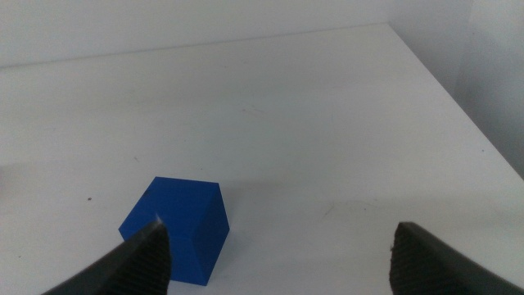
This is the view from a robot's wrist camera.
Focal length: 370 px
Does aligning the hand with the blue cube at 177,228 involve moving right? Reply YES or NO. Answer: NO
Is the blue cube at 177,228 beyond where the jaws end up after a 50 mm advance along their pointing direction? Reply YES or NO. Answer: YES
